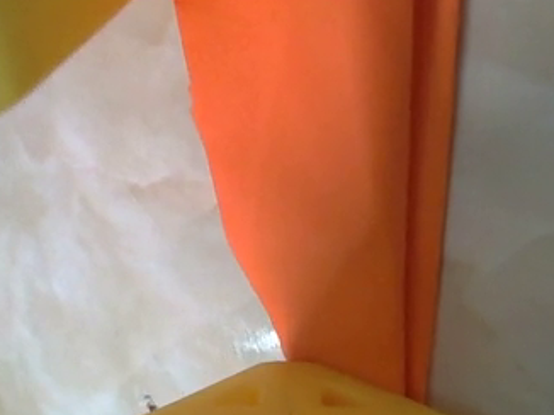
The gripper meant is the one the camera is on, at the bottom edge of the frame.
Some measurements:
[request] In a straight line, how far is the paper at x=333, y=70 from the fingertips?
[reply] Approximately 0.048 metres.
